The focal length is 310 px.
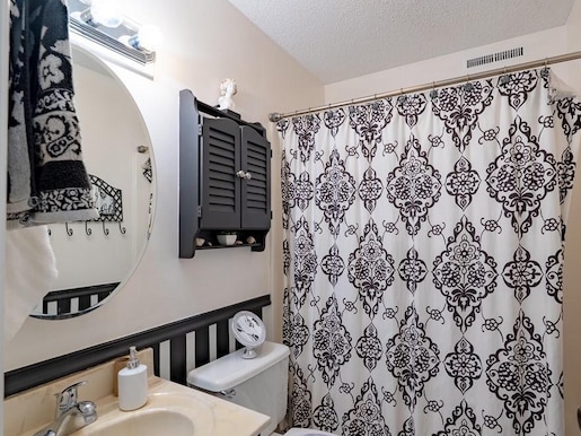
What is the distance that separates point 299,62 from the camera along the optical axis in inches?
79.8

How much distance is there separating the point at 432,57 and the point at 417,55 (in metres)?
0.10

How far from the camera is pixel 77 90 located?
92 centimetres

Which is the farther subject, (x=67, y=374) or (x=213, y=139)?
(x=213, y=139)

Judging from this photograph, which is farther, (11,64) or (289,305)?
(289,305)

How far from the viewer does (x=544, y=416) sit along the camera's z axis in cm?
113

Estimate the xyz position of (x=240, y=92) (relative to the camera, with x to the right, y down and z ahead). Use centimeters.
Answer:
(-24, -63, 157)

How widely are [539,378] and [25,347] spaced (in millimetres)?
1709

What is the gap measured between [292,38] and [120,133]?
1.18m

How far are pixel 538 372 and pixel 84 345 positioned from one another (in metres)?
1.61

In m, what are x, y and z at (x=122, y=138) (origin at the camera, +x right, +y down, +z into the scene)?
(-0.55, -0.26, 1.06)

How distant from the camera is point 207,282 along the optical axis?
1.36 m

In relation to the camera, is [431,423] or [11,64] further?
[431,423]

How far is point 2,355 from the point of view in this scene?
0.80ft

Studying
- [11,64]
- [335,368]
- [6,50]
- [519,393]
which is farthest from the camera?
[335,368]

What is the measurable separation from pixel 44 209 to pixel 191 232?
2.19ft

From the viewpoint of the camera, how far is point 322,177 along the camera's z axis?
1.62m

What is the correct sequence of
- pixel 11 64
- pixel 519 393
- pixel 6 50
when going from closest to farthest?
pixel 6 50 → pixel 11 64 → pixel 519 393

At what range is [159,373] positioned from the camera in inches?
45.9

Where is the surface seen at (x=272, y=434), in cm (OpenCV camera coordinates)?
(-8, 99, 142)

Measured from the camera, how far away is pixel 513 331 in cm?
118

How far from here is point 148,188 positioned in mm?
1130

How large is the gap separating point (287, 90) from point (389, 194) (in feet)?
3.16
